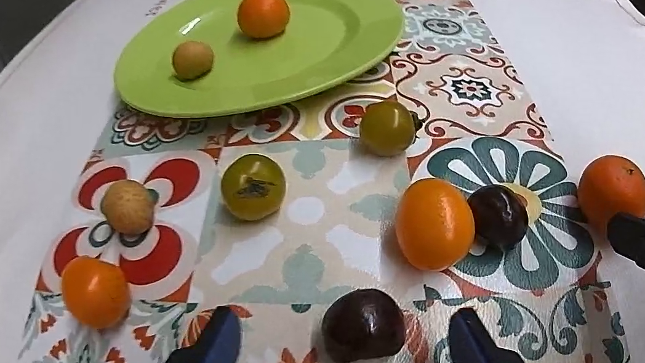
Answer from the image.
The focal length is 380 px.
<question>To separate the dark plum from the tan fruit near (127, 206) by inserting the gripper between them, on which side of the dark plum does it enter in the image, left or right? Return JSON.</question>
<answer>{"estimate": "left"}</answer>
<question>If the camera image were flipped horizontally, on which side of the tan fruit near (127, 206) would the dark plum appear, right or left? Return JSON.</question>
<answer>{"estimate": "left"}</answer>
